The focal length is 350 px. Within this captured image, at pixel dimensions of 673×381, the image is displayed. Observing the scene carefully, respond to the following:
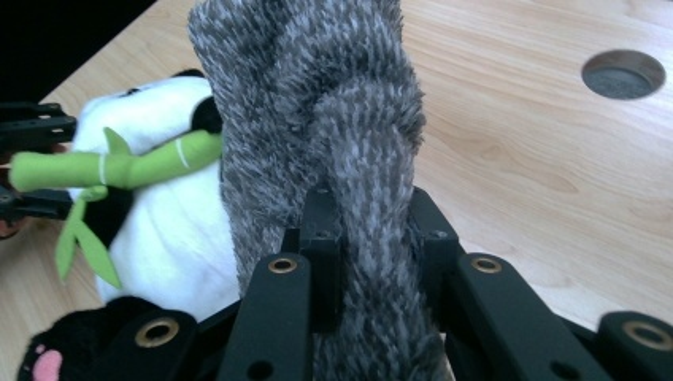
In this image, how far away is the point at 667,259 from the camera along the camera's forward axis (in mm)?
193

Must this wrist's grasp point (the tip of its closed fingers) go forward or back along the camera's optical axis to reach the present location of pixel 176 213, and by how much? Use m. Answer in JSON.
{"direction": "forward", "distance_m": 0.057}

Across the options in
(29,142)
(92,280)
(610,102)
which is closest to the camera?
(610,102)

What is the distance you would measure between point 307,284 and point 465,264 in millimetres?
34

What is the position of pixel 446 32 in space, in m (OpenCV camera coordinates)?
(0.103, -0.146, 0.318)

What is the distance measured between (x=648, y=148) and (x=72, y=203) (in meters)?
0.384

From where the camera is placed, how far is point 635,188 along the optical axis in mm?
214

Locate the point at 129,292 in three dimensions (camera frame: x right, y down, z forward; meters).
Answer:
(-0.097, 0.049, 0.162)

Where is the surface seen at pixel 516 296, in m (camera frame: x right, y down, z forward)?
(0.033, 0.019, 0.062)

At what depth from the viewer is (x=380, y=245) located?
0.077 meters

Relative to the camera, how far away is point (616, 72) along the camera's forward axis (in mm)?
259

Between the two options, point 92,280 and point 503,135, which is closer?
point 503,135

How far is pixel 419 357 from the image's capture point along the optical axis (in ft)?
0.239

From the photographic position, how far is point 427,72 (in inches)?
11.85

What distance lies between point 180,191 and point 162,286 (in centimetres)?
4.6

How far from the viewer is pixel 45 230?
33.4 centimetres

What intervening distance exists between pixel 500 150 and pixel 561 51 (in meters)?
0.106

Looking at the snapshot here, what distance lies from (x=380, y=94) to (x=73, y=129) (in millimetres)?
294

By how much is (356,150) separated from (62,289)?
33.2 cm

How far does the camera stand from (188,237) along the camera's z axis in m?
0.165

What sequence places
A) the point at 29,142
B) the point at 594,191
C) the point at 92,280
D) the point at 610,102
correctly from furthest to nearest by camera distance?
the point at 92,280, the point at 29,142, the point at 610,102, the point at 594,191

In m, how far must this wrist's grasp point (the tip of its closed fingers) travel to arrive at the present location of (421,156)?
0.165

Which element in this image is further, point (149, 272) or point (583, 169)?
point (583, 169)

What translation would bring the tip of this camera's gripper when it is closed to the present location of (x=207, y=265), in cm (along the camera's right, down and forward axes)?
(-7.0, 2.9, 5.1)

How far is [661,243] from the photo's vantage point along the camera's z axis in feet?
0.648

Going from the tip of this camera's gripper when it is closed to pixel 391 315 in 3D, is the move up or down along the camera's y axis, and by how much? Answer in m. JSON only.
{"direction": "down", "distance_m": 0.020}

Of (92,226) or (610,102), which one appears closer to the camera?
(92,226)
